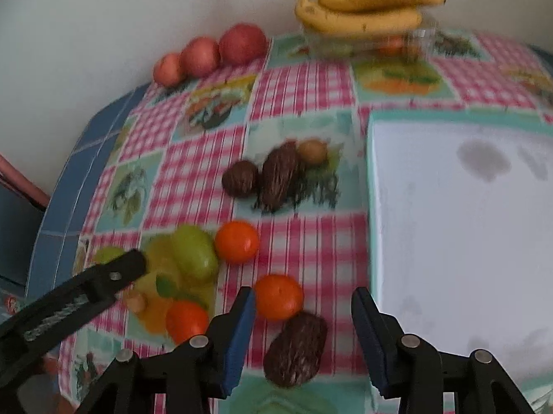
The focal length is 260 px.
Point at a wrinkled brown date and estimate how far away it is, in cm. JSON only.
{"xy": [282, 166], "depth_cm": 21.0}
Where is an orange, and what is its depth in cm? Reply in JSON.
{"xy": [280, 295], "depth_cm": 16.6}
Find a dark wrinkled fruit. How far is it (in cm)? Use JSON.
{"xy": [292, 361], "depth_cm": 14.6}
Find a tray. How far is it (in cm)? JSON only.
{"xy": [500, 249], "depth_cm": 15.9}
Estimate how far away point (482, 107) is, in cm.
20.9
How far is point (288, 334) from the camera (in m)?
0.156
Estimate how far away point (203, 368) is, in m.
0.064
